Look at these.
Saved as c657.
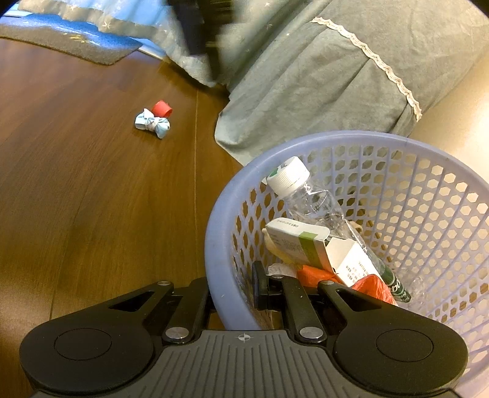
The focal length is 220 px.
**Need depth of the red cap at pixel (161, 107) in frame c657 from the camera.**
roughly 14.2 inches

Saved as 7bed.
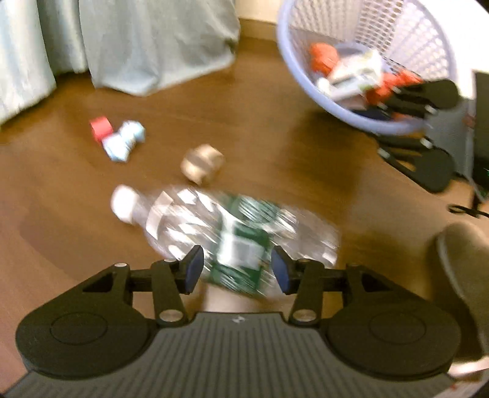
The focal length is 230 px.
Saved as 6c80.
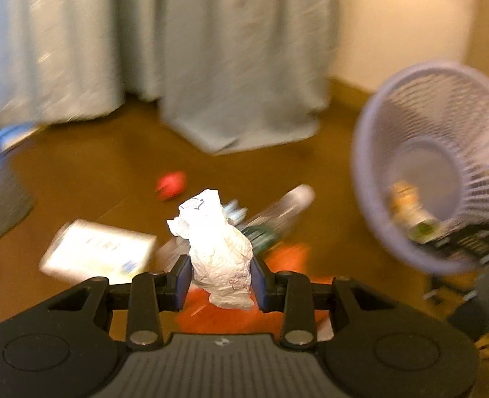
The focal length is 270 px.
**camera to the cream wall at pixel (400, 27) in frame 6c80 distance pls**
roughly 21.9 inches

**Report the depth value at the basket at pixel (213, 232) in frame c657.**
roughly 4.6 inches

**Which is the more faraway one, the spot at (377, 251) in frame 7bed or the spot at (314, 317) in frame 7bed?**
the spot at (377, 251) in frame 7bed

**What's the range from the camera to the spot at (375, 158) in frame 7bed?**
roughly 12.6 inches

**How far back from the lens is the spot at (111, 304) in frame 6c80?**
roughly 3.3 inches

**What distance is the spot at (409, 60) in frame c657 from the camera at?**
roughly 11.3 inches

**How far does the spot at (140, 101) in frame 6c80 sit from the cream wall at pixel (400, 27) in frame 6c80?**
roughly 31.0 inches

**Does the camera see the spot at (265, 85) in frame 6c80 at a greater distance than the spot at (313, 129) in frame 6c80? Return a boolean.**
false

